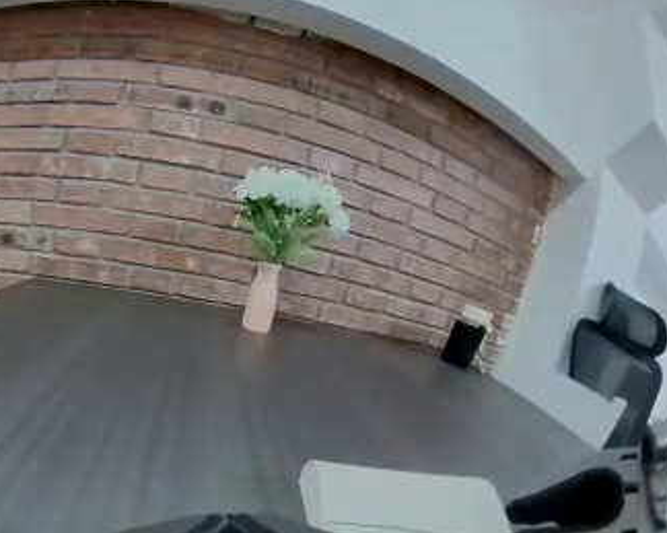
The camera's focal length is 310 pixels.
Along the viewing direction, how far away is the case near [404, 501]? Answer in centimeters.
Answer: about 18.3 cm
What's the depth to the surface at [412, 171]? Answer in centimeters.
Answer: about 86.1 cm
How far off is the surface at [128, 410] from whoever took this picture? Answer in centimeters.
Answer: about 20.7 cm
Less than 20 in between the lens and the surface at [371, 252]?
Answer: nope
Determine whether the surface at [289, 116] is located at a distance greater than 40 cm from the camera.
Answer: yep
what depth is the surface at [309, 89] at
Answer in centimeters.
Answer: about 74.0 cm
